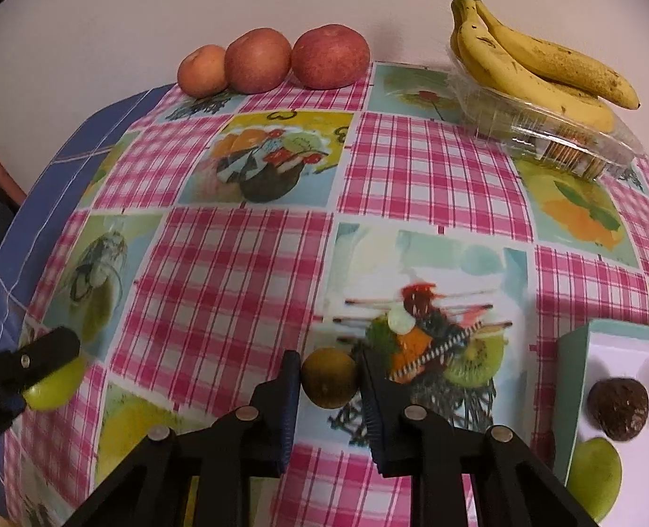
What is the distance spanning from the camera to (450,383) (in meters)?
0.113

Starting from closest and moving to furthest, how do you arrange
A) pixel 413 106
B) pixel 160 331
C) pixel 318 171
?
1. pixel 160 331
2. pixel 318 171
3. pixel 413 106

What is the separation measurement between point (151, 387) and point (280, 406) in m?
0.096

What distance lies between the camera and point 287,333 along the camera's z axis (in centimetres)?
13.4

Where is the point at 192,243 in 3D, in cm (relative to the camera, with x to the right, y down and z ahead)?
(-8.1, -1.3, 16.6)

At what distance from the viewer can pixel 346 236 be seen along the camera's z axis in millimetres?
153

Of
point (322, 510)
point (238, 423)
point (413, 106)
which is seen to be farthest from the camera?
point (413, 106)

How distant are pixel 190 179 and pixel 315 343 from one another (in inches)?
6.01

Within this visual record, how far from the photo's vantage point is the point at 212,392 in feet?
0.403

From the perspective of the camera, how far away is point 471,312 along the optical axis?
12.7 centimetres

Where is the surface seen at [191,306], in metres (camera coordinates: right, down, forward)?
(-0.073, 0.023, 0.146)

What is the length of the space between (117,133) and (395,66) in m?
0.359

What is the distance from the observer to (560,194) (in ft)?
0.500

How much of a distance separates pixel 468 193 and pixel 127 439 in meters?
0.245

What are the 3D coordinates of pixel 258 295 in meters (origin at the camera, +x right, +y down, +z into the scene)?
(-0.034, 0.016, 0.145)

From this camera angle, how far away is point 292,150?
0.193 metres

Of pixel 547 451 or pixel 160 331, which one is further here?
pixel 160 331

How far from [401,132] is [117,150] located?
0.979 feet

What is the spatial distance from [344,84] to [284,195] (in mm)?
152

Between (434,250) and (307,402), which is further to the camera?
(434,250)

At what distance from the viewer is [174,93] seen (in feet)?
1.015

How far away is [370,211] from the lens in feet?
0.517

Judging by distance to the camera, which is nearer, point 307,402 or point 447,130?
point 307,402
